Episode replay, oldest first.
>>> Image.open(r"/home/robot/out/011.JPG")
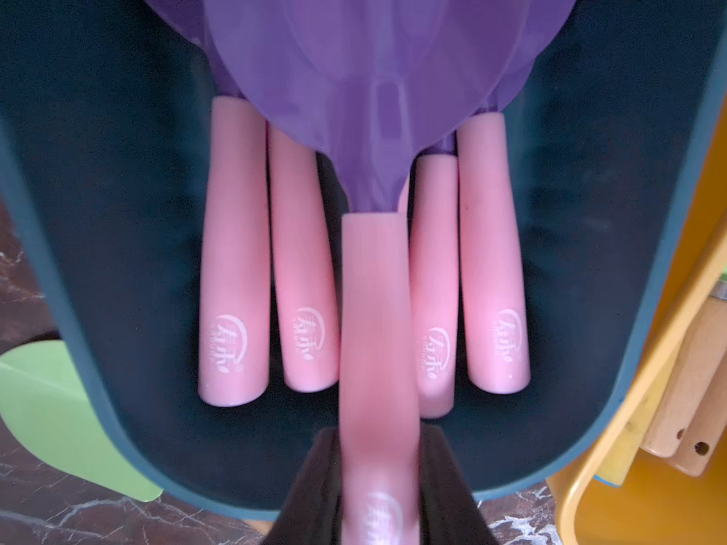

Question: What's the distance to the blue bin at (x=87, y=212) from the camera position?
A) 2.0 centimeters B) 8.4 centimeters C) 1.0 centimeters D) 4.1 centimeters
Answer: B

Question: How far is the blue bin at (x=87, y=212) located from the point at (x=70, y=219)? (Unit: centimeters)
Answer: 0.5 centimeters.

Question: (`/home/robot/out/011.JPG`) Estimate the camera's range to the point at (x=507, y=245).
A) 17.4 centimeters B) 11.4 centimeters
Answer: B

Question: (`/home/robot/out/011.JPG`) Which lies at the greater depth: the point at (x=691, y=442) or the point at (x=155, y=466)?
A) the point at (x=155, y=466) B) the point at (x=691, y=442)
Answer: B

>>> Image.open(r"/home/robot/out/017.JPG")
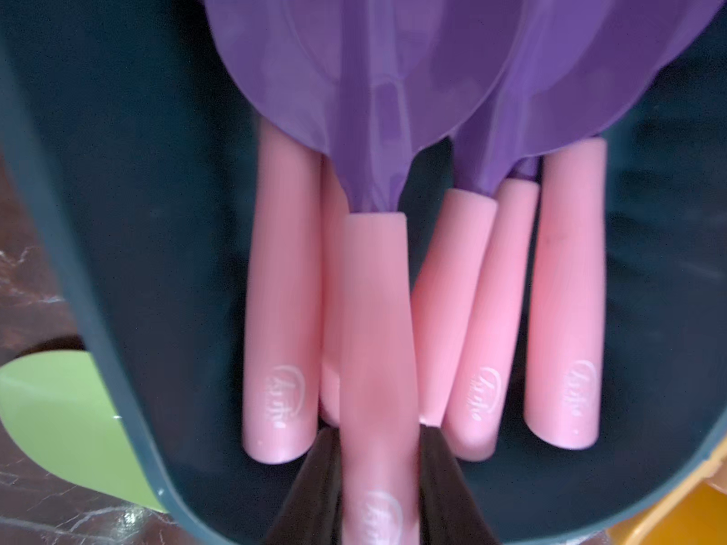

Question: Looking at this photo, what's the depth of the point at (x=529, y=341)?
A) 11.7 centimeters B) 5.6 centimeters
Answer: A

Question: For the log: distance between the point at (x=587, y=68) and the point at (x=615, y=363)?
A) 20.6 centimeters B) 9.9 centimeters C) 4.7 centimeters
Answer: B

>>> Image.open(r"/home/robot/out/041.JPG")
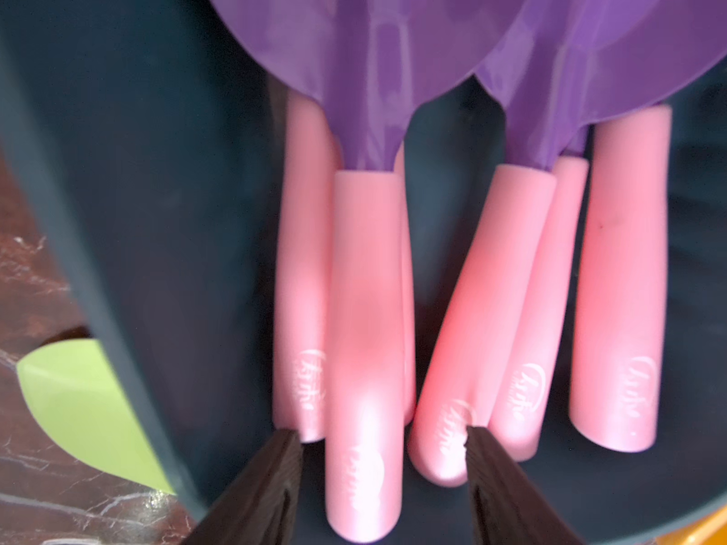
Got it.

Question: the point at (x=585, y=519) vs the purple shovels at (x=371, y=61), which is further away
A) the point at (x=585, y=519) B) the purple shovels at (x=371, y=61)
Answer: A

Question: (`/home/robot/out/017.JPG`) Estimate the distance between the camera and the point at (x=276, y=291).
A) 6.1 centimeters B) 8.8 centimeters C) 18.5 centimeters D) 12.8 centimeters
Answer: B

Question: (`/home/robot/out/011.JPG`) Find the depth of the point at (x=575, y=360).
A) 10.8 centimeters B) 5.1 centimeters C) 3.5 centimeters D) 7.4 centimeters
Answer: A

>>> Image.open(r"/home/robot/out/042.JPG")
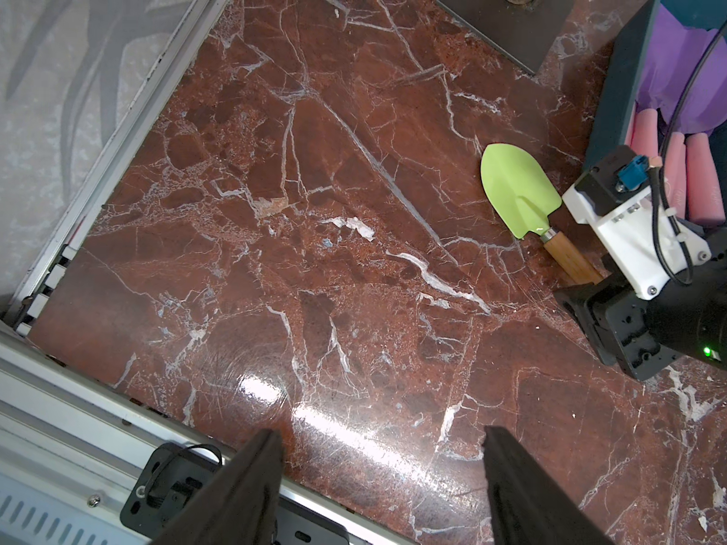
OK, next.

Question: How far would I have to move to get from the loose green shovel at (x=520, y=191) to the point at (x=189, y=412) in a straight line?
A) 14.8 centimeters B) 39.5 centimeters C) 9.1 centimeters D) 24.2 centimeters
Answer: B

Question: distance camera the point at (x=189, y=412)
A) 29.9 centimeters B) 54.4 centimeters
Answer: A

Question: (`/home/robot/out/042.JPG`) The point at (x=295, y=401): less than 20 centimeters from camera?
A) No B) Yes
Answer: A

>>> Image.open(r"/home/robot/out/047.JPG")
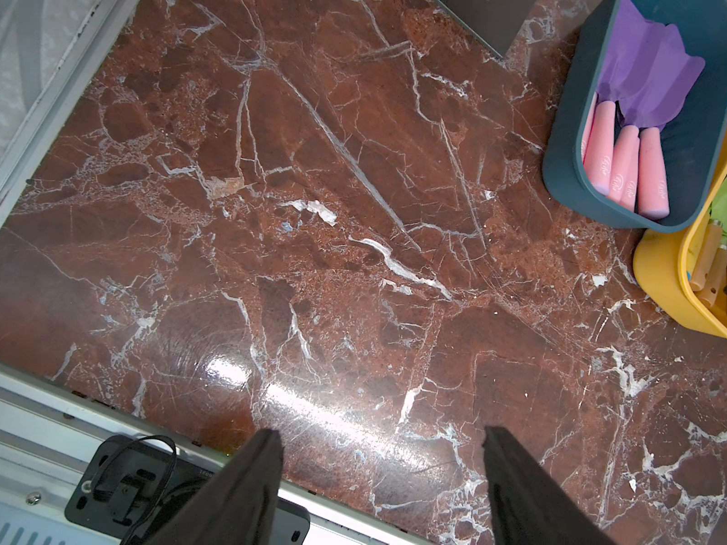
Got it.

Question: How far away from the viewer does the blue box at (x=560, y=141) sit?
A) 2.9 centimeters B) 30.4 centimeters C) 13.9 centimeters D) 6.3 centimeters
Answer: B

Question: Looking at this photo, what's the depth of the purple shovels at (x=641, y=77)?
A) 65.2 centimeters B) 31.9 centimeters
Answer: B

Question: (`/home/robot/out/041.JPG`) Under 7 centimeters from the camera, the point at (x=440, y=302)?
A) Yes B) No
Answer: B

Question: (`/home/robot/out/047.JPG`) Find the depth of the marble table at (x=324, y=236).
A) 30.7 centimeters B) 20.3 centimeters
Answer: A

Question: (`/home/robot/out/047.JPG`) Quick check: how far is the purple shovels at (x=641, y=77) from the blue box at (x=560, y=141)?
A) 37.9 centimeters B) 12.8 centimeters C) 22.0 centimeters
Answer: B

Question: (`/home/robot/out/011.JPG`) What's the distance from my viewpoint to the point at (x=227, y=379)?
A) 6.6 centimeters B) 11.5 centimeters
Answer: B

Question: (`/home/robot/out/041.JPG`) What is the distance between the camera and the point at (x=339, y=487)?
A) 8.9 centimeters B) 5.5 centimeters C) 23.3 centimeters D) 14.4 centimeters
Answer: A

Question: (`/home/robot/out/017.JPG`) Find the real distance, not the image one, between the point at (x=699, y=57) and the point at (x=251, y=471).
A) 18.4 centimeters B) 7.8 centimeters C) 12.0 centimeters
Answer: A

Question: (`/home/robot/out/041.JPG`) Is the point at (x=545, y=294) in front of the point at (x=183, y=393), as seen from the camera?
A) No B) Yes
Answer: A

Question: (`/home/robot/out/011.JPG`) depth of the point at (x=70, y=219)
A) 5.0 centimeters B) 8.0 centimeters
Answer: B

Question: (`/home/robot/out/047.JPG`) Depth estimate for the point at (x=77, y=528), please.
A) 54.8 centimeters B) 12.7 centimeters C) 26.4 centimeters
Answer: C

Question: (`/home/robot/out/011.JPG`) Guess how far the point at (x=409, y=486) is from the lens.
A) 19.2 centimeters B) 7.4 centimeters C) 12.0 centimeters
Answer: B

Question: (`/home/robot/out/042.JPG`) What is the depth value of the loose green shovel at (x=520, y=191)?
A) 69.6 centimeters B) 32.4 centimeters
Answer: B

